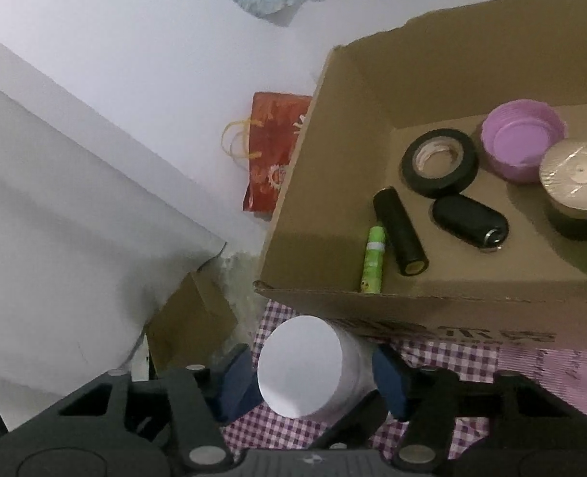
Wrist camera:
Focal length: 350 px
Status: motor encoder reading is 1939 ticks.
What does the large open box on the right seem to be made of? Brown cardboard
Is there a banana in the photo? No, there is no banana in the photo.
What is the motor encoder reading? The motor encoder reading is 1939 ticks.
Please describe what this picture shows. A black gripper is at a white cylindrical object on a checkered cloth, next to an open box holding rolls of tape, a purple round item and other small things, with a red item with a gold loop near a white wall.
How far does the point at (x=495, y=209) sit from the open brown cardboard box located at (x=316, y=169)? 13.3 cm
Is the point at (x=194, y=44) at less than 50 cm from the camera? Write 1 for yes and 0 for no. 0
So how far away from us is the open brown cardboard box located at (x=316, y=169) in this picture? 23.9 cm
